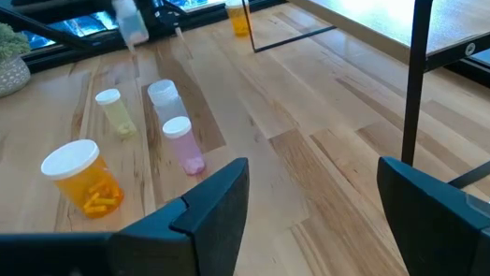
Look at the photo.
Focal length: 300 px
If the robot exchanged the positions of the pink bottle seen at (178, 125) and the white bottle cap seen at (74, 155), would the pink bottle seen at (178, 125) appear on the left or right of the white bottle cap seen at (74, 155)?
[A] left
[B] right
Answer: A
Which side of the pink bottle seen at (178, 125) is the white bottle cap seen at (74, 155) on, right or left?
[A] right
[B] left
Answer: B
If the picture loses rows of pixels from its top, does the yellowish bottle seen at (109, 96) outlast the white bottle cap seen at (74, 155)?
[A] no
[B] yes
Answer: A
